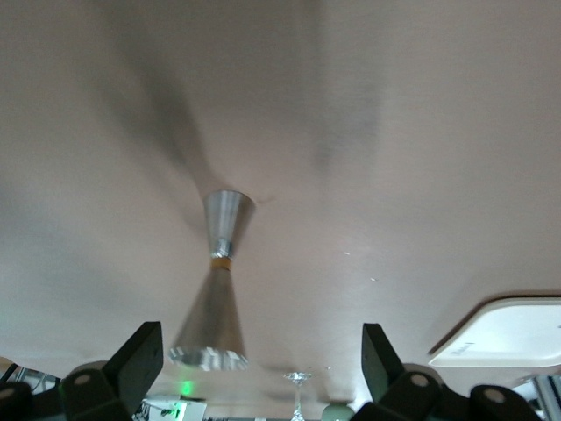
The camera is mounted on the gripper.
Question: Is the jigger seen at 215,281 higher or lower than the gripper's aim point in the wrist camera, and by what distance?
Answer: Up by 1.4 centimetres.

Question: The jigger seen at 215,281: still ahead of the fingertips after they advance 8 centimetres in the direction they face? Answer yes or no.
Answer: No.

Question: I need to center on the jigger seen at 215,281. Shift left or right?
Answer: Left.

